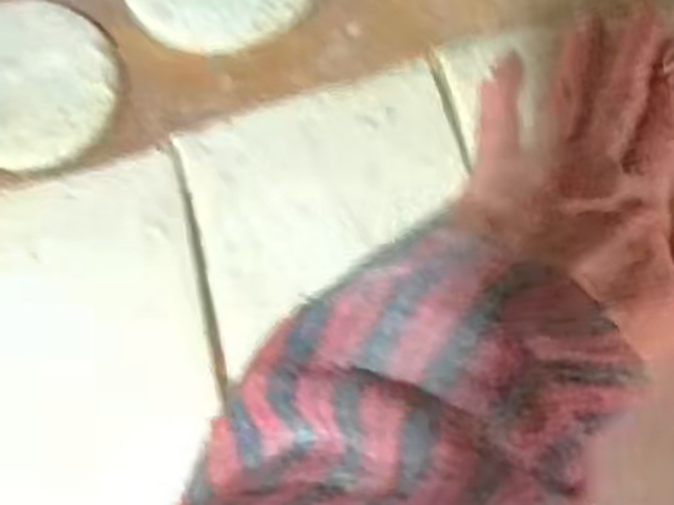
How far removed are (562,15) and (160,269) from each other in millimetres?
195

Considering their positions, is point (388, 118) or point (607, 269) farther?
point (388, 118)

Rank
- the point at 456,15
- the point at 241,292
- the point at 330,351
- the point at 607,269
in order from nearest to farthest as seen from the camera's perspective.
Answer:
the point at 330,351
the point at 607,269
the point at 241,292
the point at 456,15

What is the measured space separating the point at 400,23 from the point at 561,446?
21.8cm

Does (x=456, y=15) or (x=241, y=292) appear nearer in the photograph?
(x=241, y=292)

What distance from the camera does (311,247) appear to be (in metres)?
0.391

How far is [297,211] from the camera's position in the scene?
395 millimetres

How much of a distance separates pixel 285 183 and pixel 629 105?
5.24 inches

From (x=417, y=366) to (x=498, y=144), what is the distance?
0.145 metres

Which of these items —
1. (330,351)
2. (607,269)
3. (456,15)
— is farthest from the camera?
(456,15)

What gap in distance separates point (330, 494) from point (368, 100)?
8.15 inches

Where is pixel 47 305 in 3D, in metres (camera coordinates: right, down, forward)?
(-0.109, 0.020, 0.384)

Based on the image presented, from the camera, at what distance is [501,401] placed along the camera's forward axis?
0.275 m

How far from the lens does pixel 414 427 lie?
0.247 metres

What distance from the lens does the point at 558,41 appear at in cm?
41.2

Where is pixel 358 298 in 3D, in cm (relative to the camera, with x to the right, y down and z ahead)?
(0.6, 1.2, 27.3)

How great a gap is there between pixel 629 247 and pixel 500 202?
0.047 meters

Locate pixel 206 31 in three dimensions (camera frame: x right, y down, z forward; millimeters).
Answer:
(-53, -91, 419)

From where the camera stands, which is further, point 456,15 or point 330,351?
point 456,15

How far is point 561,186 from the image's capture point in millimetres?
367

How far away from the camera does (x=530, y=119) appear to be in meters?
0.397

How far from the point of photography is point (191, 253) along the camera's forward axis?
15.41 inches

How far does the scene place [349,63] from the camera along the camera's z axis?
42.5cm
